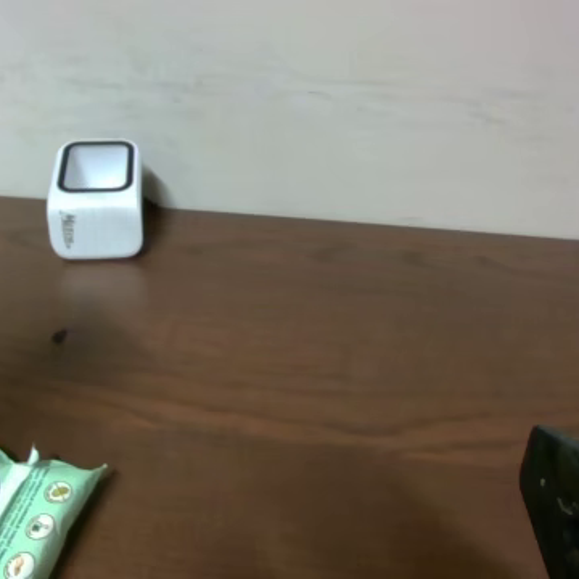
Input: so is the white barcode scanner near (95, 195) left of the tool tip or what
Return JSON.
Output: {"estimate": true}
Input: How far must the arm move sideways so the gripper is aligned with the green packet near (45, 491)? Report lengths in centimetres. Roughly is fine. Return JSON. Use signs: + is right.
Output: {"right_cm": -10}
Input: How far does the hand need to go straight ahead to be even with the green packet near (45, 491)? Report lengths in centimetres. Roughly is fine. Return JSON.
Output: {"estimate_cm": 12}
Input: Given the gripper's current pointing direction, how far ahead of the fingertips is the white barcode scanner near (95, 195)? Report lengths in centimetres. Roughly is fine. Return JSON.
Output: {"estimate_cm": 41}
